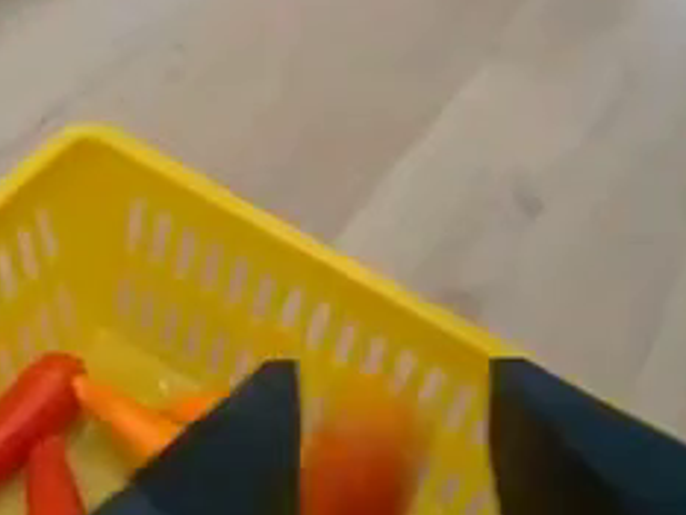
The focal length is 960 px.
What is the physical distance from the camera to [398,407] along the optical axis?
0.211 meters

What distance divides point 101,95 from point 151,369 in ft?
0.352

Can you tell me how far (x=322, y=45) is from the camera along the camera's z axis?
340 millimetres

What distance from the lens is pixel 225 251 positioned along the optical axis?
21.0 cm

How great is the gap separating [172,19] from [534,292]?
0.157m

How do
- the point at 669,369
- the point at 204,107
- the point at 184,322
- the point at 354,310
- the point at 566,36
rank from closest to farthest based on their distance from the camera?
the point at 354,310 → the point at 184,322 → the point at 669,369 → the point at 204,107 → the point at 566,36

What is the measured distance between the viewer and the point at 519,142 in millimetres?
327

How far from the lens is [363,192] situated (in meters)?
0.296

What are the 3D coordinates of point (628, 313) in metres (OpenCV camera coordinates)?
(0.084, 0.017, 0.286)

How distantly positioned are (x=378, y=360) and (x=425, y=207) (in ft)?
0.329

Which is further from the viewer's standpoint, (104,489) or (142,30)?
(142,30)

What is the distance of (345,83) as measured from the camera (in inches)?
12.95

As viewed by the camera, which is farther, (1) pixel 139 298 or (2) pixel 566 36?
(2) pixel 566 36

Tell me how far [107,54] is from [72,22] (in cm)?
2.0

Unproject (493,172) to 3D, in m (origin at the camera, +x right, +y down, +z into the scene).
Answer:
(0.049, -0.028, 0.314)

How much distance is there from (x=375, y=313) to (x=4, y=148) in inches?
5.47

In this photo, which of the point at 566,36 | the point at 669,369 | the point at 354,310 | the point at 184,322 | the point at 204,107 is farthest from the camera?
the point at 566,36

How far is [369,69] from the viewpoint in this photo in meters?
0.336

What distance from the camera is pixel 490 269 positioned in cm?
28.7

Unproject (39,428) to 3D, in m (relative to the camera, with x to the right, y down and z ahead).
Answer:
(-0.067, 0.038, 0.209)

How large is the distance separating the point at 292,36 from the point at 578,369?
155mm

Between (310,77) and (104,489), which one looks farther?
(310,77)

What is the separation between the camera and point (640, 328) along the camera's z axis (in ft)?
0.930
